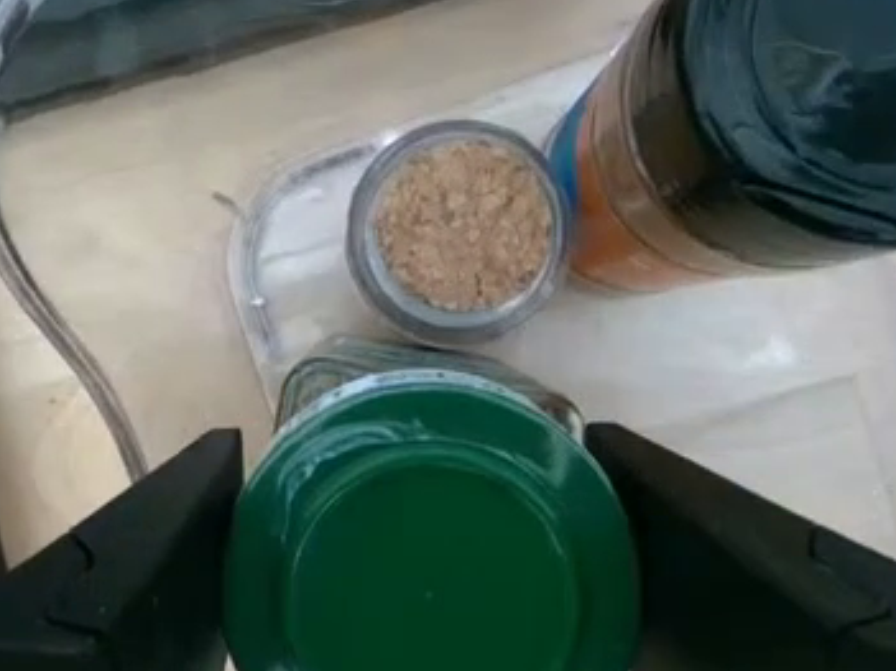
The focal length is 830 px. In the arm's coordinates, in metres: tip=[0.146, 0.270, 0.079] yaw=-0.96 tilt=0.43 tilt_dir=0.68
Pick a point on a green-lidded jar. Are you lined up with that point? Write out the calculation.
Green-lidded jar: pixel (432, 580)
Where the gripper would land: (404, 452)
Offset right in the picture ≈ 0.001 m
Offset up in the picture ≈ -0.009 m
Picture right, in the arm's axes = (cos(yaw), sin(yaw)) = (cos(-0.96), sin(-0.96)) = (0.574, -0.819)
Picture up, in the arm's axes = (-sin(yaw), cos(yaw)) = (0.819, 0.574)
Move = offset right * picture right + offset up * picture up = 0.001 * (0.574, -0.819) + (-0.009) * (0.819, 0.574) = (-0.007, -0.006) m
New position = tip + move = (0.146, 0.270) + (-0.007, -0.006) = (0.139, 0.264) m
Distance to move = sqrt((-0.007)^2 + (-0.006)^2) = 0.009 m
Lined up (within 0.02 m)? 0.009 < 0.02, so yes
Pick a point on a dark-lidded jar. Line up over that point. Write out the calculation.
Dark-lidded jar: pixel (828, 113)
Where the gripper would land: (404, 452)
Offset right in the picture ≈ 0.042 m
Offset up in the picture ≈ 0.037 m
Picture right, in the arm's axes = (cos(yaw), sin(yaw)) = (cos(-0.96), sin(-0.96)) = (0.574, -0.819)
Picture up, in the arm's axes = (-sin(yaw), cos(yaw)) = (0.819, 0.574)
Move = offset right * picture right + offset up * picture up = 0.042 * (0.574, -0.819) + 0.037 * (0.819, 0.574) = (0.054, -0.013) m
New position = tip + move = (0.146, 0.270) + (0.054, -0.013) = (0.200, 0.257) m
Distance to move = sqrt(0.054^2 + (-0.013)^2) = 0.056 m
Lined up already (within 0.02 m)? 0.056 >= 0.02, so no
